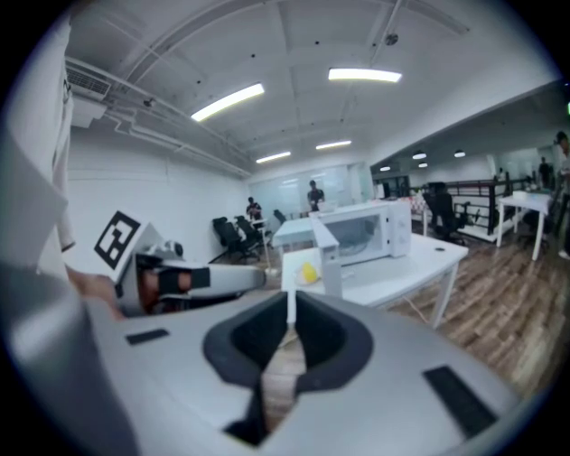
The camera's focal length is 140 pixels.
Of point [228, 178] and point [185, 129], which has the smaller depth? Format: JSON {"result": "point [185, 129]"}
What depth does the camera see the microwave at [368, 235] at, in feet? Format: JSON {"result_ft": 2.2}
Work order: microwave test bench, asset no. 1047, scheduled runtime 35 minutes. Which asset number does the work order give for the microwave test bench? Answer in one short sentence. The asset number is 1047.
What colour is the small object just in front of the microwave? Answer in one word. Yellow
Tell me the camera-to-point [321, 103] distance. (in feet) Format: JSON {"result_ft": 9.4}
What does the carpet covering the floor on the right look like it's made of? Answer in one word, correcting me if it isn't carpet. Wood
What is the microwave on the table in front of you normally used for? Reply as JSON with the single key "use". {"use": "heating food"}
